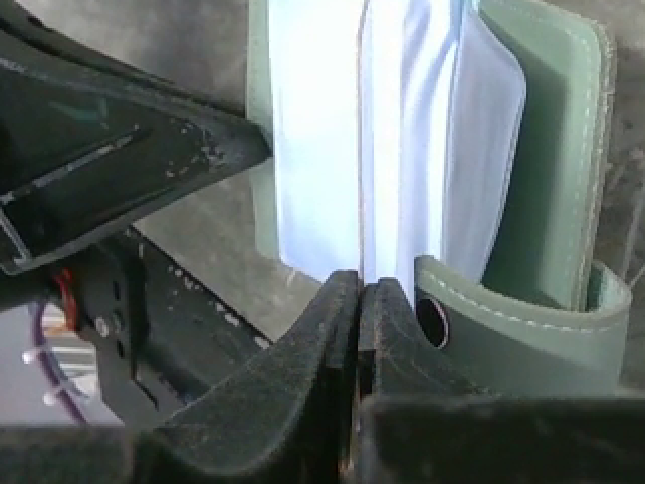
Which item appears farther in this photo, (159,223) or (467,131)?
(159,223)

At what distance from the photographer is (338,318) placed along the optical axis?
0.120 metres

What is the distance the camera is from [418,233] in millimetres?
159

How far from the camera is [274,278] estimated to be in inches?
11.61

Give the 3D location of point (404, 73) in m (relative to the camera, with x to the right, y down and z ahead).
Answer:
(0.016, -0.033, 0.153)

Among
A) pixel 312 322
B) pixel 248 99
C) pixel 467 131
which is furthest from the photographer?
pixel 248 99

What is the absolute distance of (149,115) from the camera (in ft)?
0.789

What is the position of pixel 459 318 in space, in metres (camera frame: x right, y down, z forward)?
(0.026, 0.014, 0.149)

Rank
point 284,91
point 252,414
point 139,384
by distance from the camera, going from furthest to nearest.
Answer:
point 139,384
point 284,91
point 252,414

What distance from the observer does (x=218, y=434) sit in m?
0.078

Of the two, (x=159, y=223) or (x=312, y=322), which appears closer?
(x=312, y=322)

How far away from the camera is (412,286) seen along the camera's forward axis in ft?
0.520

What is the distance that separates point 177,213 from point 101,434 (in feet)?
1.011

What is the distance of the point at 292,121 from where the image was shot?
19.3cm

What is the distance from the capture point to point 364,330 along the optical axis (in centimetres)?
11.5

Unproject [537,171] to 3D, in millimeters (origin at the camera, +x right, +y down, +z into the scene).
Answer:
(42, -14, 152)

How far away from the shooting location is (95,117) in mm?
241

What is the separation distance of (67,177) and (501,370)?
15.7cm

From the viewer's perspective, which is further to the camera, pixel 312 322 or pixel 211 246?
pixel 211 246

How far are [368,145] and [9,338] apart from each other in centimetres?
47.7

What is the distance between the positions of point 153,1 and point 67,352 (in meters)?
0.265

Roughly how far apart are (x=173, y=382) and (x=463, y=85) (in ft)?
0.881
